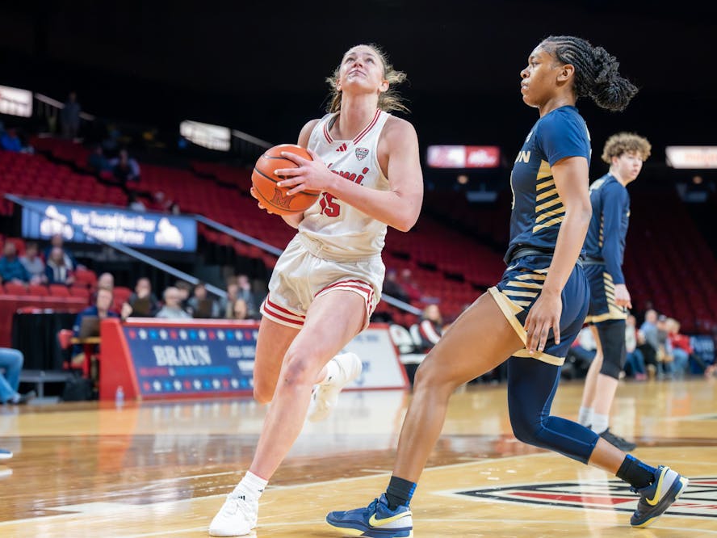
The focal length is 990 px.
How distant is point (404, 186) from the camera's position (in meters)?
3.88

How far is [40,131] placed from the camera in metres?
23.5

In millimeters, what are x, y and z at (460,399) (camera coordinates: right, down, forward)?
(1308, 1670, 12680)

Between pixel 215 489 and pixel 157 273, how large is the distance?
1332 centimetres

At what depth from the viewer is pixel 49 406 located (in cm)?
1104

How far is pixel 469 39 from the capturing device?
27665 millimetres

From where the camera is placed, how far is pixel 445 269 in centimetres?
2669

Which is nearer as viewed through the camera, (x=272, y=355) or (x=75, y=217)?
(x=272, y=355)

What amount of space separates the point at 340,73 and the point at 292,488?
201cm

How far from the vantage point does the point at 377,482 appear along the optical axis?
196 inches

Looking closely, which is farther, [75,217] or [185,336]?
[75,217]

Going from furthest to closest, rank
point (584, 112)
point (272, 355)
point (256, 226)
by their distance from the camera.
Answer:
point (584, 112)
point (256, 226)
point (272, 355)

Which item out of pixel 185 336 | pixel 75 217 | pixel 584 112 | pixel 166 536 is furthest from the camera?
pixel 584 112

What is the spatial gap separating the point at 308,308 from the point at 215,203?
66.3 feet

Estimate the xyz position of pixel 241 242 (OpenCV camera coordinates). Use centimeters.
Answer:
(-254, -57, 2142)

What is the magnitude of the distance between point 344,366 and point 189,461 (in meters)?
1.44

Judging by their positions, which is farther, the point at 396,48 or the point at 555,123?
the point at 396,48

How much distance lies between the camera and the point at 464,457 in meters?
6.10

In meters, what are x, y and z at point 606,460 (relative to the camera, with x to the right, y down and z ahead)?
(0.95, 0.73, 3.78)

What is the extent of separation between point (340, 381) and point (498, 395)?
8.79 meters

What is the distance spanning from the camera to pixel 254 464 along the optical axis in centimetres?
362

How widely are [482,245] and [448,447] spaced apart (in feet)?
79.0

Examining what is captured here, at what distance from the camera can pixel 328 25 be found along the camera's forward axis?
26534 mm
